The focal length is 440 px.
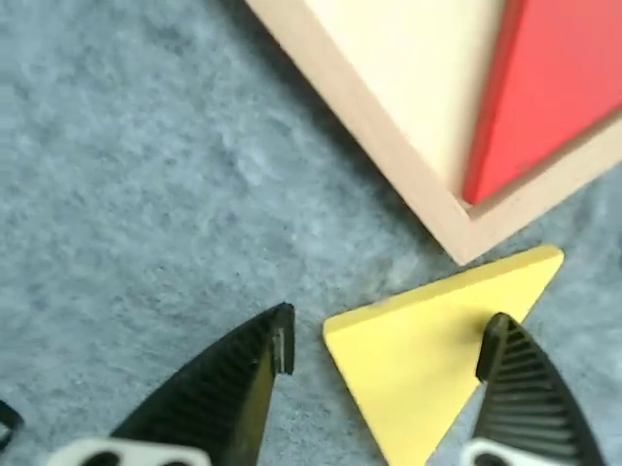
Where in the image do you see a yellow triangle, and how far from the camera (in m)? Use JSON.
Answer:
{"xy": [432, 354], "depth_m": 0.128}

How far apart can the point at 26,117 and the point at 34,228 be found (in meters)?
0.03

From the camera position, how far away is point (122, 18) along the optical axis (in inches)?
4.02

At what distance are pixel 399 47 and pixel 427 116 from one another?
0.057 feet

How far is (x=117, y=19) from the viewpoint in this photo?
10.2cm

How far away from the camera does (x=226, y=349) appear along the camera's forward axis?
0.10 m

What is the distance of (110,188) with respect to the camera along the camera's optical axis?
11.7cm

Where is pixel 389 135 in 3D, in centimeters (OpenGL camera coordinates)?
(1.6, 2.3, -10.3)

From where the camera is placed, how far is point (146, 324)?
0.13m

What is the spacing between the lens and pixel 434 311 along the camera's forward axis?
0.12m

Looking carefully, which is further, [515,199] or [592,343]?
[592,343]

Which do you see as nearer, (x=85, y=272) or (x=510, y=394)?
(x=510, y=394)

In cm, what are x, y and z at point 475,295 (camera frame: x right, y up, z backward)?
(4.2, -1.7, -12.0)

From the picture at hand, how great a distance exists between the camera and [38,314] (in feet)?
0.43

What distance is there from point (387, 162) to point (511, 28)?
39 mm

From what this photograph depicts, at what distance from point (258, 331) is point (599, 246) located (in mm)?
95

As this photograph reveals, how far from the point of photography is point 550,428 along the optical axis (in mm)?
81
